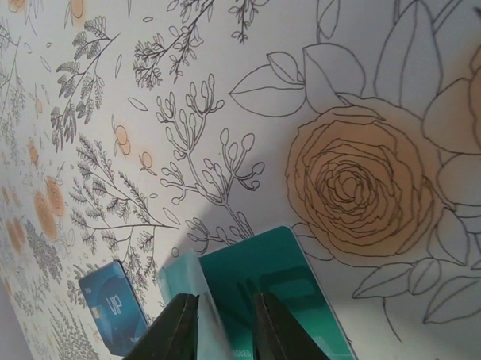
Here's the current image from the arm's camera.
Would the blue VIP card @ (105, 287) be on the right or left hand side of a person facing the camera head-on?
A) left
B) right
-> B
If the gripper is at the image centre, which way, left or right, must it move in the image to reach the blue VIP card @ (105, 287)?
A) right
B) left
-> B
